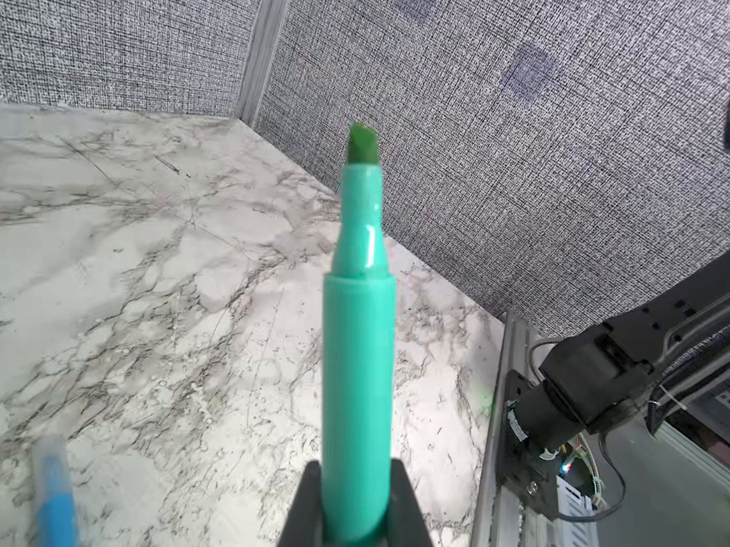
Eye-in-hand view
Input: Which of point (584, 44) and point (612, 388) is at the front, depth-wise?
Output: From the camera's viewpoint, the closer of point (584, 44) and point (612, 388) is point (612, 388).
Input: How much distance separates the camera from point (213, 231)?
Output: From the lens, point (213, 231) is about 16.9 inches away.
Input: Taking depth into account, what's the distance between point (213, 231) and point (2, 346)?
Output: Measured point to point, point (213, 231) and point (2, 346) are 9.1 inches apart.
